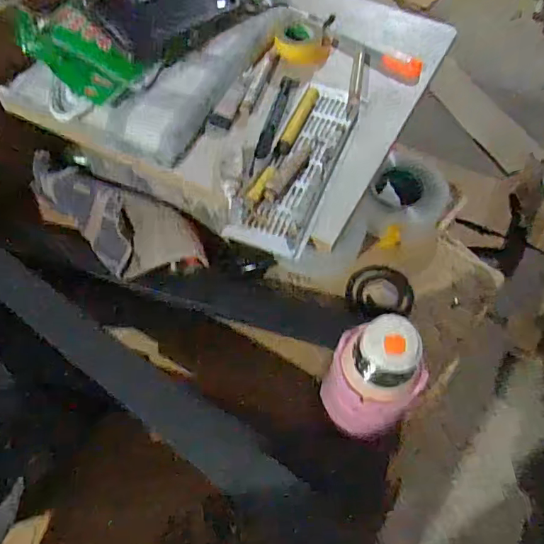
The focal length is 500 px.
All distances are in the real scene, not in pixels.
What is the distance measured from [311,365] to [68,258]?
435 millimetres

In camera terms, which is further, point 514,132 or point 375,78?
point 514,132

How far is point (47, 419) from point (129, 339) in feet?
0.413

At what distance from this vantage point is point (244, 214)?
0.493 meters

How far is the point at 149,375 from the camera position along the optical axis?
60.6cm

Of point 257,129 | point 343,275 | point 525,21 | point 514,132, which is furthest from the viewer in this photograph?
point 525,21

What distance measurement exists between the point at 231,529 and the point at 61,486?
18.9 cm

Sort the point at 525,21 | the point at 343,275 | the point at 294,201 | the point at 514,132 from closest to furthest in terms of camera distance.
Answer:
the point at 294,201
the point at 343,275
the point at 514,132
the point at 525,21

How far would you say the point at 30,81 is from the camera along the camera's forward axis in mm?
559

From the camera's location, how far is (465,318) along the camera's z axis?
661 millimetres

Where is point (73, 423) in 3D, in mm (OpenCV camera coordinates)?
(-223, 170, 557)

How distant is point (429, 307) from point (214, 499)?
365mm

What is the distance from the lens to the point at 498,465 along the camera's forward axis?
1.250m

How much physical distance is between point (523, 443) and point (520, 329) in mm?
290

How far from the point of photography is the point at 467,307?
2.199ft

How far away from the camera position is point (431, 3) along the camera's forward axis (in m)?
2.170

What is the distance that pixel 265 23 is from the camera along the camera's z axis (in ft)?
2.047

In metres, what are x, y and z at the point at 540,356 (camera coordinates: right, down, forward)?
(0.649, 0.204, 1.198)

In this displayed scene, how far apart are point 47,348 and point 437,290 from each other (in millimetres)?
503

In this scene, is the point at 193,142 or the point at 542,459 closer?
the point at 193,142

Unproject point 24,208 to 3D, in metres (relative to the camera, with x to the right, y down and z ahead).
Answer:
(-0.388, -0.099, 0.777)

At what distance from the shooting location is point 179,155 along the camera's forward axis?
0.525 meters

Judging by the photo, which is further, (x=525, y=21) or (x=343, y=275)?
(x=525, y=21)
